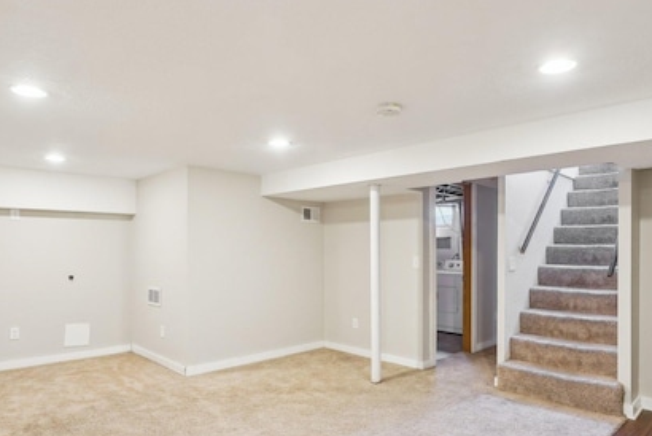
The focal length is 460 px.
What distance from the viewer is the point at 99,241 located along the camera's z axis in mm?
6186

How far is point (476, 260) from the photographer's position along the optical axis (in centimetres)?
598

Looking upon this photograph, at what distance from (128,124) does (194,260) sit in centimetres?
195

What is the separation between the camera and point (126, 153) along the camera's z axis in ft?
15.1

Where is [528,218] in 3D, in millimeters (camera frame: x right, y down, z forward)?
(2235, 16, 4953)

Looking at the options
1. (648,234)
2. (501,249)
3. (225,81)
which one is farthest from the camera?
(501,249)

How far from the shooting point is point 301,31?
2.05 m

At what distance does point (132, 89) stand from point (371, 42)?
150 cm

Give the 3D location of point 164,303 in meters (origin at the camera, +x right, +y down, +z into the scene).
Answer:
(-1.89, 1.01, 5.48)

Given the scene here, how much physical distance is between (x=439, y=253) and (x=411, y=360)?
333 centimetres

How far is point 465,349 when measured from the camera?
19.6ft

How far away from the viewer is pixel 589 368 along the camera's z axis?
13.0 feet

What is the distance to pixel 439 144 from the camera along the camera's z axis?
385cm

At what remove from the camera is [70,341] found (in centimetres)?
585

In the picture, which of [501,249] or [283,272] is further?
[283,272]

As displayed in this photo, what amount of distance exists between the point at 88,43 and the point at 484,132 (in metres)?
2.66

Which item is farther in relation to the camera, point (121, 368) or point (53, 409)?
point (121, 368)

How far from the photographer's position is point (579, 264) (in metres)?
5.13

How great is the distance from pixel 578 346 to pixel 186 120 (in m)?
3.91

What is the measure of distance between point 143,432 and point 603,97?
13.0 feet

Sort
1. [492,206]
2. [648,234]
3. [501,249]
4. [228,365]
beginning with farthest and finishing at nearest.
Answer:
[492,206] > [228,365] > [501,249] > [648,234]

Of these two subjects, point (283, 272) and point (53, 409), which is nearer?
point (53, 409)

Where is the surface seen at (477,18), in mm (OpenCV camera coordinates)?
(626, -812, 1910)
